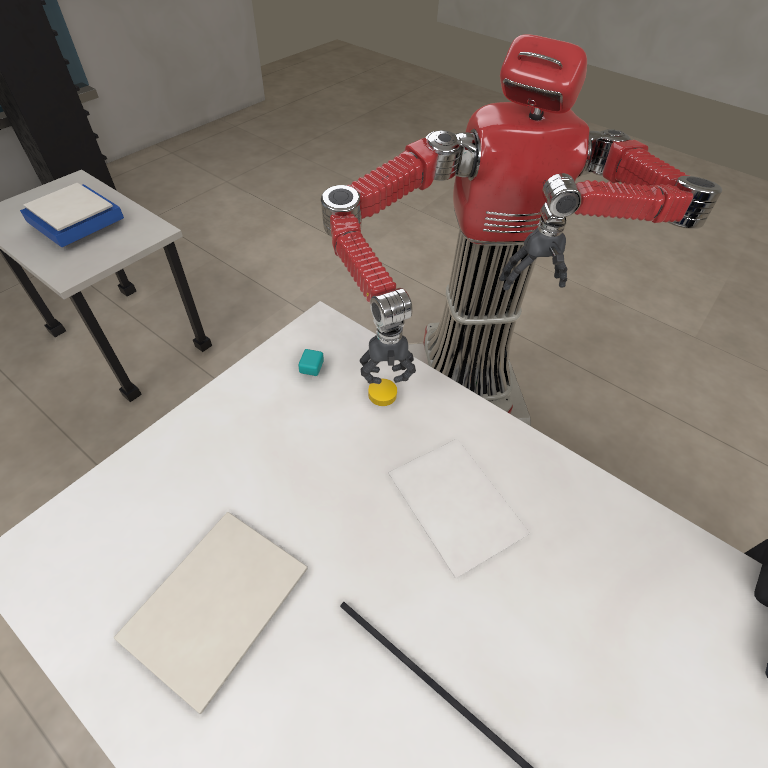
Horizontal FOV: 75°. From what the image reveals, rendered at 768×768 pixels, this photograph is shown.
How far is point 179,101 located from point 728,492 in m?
4.22

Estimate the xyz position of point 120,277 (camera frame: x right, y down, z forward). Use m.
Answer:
(-1.364, -0.551, 2.585)

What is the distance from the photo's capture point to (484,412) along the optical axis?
1299mm

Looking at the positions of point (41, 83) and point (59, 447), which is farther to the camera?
point (41, 83)

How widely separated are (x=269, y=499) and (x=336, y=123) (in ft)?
12.44

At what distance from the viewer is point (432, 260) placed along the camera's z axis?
9.743 ft

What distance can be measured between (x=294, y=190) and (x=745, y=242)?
9.761 feet

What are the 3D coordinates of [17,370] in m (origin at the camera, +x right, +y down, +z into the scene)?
(-1.700, -0.063, 2.317)

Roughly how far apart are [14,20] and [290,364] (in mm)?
2499

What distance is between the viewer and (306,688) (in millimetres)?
894

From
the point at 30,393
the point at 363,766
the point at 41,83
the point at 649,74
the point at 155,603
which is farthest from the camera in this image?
the point at 649,74

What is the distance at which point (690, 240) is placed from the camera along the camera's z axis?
3212mm

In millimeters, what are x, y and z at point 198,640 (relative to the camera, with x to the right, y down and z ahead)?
(-344, 475, 925)

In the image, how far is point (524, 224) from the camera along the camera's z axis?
58.18 inches

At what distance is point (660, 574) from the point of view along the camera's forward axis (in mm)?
1050

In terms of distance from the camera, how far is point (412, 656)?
93.3cm

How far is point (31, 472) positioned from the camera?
1.99 meters

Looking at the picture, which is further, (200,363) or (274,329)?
(274,329)

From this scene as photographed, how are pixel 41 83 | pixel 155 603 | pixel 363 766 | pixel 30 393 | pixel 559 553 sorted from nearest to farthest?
pixel 363 766, pixel 155 603, pixel 559 553, pixel 30 393, pixel 41 83

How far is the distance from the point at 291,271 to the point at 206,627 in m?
2.21

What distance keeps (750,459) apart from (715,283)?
1252mm

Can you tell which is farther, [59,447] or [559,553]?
[59,447]

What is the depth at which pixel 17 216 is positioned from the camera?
198.2cm
